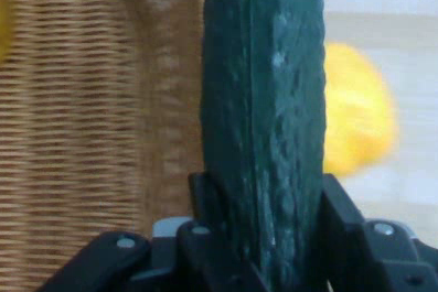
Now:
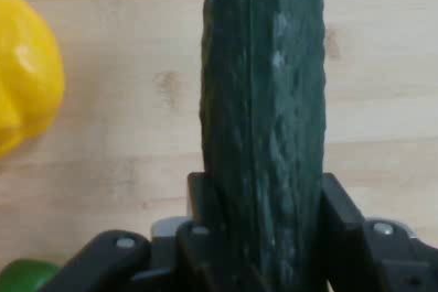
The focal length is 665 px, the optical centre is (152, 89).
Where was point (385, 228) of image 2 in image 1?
on the gripper
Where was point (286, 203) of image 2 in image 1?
moved
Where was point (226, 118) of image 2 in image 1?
moved
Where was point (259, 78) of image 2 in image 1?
moved
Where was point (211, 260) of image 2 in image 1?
on the gripper
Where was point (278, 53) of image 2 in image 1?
moved
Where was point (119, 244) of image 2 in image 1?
on the gripper
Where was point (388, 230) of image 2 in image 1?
on the gripper
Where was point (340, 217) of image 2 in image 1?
on the gripper
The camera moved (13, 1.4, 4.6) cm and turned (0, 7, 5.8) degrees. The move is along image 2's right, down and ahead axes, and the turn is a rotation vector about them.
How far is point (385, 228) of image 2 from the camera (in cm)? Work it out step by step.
In image 1: it moves with the camera, so can't triangulate
Estimated depth ≈ 13.6 cm
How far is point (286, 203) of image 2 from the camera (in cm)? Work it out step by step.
In image 1: it moved, so can't triangulate
Estimated depth ≈ 14.7 cm
